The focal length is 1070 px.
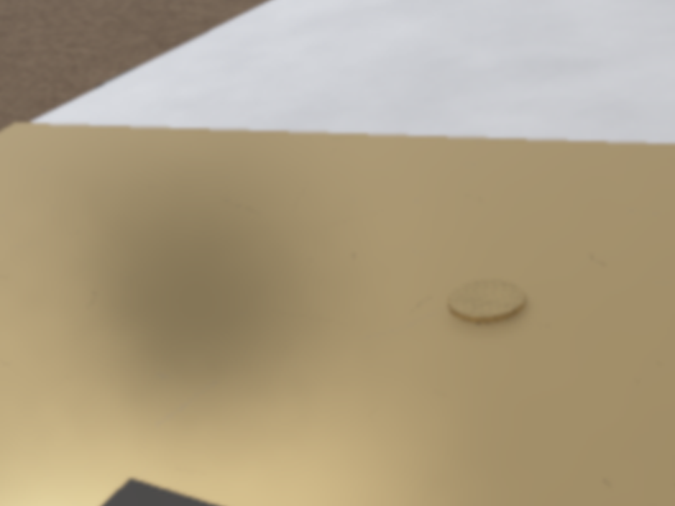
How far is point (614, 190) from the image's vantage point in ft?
1.060

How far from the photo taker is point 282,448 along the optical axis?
22.9cm

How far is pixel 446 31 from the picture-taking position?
19.75 inches

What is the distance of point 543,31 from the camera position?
47.8 centimetres

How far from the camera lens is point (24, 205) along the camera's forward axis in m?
0.382

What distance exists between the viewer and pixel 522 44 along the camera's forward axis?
0.466m

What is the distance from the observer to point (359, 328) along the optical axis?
27.1 cm

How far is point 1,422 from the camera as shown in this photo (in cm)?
25.2
